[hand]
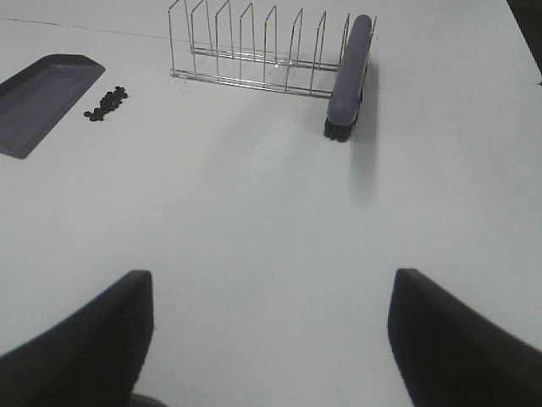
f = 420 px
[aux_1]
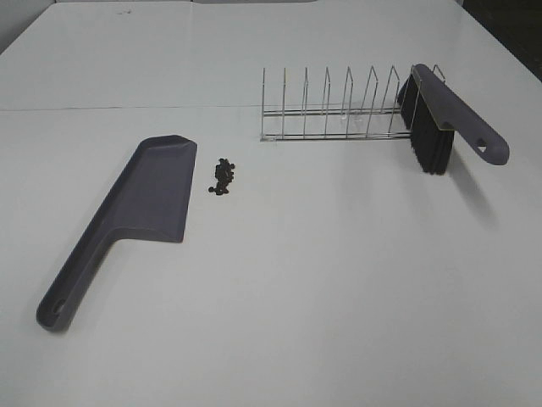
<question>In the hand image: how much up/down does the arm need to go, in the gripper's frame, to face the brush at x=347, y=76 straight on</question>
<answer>16 millimetres up in the wrist view.</answer>
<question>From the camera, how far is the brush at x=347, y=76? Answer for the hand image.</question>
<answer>511 millimetres from the camera.</answer>
